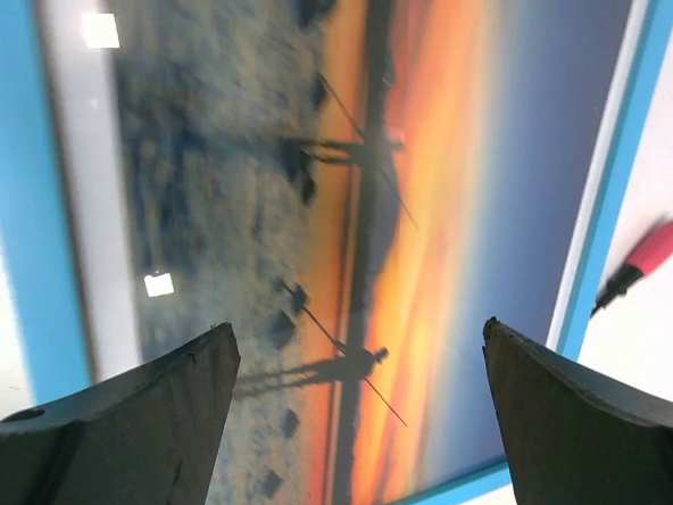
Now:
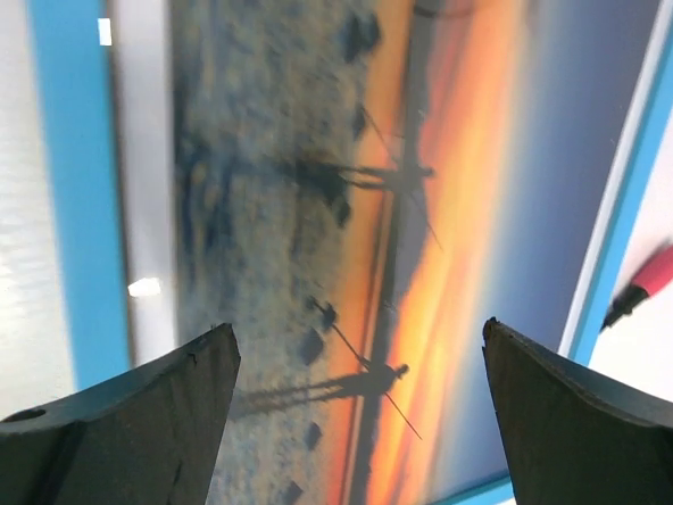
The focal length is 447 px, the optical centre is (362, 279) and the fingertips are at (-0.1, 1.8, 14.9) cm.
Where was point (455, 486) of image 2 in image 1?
[445, 474]
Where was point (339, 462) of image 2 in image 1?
[319, 450]
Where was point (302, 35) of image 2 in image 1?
[251, 0]
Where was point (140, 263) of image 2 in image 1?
[90, 248]
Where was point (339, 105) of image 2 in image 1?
[295, 74]
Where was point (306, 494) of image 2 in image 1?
[286, 483]
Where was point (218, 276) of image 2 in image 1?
[177, 258]
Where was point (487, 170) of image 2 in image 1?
[461, 144]
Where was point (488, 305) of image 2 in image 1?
[470, 286]
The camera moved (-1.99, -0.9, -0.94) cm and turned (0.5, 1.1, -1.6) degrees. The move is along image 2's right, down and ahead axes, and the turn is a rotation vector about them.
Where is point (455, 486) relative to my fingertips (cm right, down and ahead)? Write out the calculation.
In image 1: (445, 474)
Lens distortion: small
Corrected for the turn = (445, 474) rotated by (-0.5, -1.1, 1.6) degrees = (431, 480)
Shift in x = 431 − 455 = -24 px
Pixels from centre = 431 − 362 = 69 px
Depth = (focal length × move right − pixels from centre × move ahead) ÷ shift = (447 × (-1.99) − 69 × (-0.94)) ÷ (-24) = (-889.53 − (-64.86)) ÷ (-24) = -824.67 ÷ (-24) = 34.4 cm
Right of the camera ≈ 7.2 cm
Down from the camera ≈ 16.1 cm
Offset = (right, down, depth) − fingertips = (7.2, 16.1, 34.4) − (-0.1, 1.8, 14.9) = (7.3, 14.3, 19.5) cm
Between the fingers? no
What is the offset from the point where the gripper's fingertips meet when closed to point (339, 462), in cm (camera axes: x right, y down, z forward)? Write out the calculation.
In image 1: (319, 450)
Lens distortion: small
Corrected for the turn = (319, 450) rotated by (-0.5, -1.1, 1.6) degrees = (305, 453)
Shift in x = 305 − 339 = -34 px
Pixels from centre = 305 − 362 = -57 px
Depth = (focal length × move right − pixels from centre × move ahead) ÷ shift = (447 × (-1.99) − (-57) × (-0.94)) ÷ (-34) = (-889.53 − 53.58) ÷ (-34) = -943.11 ÷ (-34) = 27.7 cm
Right of the camera = (x − centre x) × depth ÷ focal length = (339 − 362) × 27.7 ÷ 447 = -1.4 cm
Down from the camera = (y − centre y) × depth ÷ focal length = (462 − 279) × 27.7 ÷ 447 = 11.3 cm
Offset = (right, down, depth) − fingertips = (-1.4, 11.3, 27.7) − (-0.1, 1.8, 14.9) = (-1.3, 9.5, 12.8) cm
Between the fingers? no
